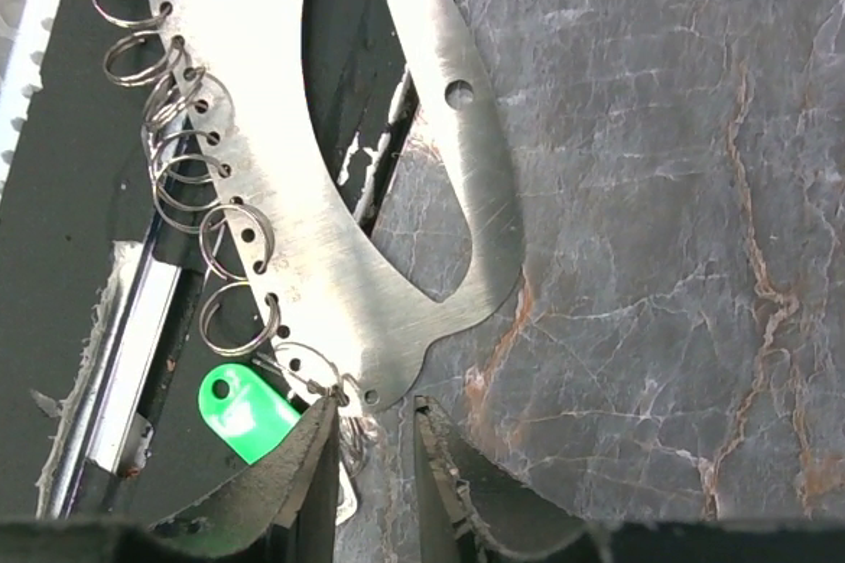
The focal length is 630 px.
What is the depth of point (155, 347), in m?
0.194
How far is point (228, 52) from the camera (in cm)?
18.1
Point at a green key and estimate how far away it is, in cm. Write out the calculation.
Location: (252, 416)
Edge pixels: (218, 434), (268, 384)
Apparent size = sqrt((268 - 218)^2 + (434 - 384)^2) = 71 px
True size: about 2.2 cm
Distance = focal length * true size / apparent size = 630 * 2.2 / 71 = 19.5 cm
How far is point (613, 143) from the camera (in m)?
0.168
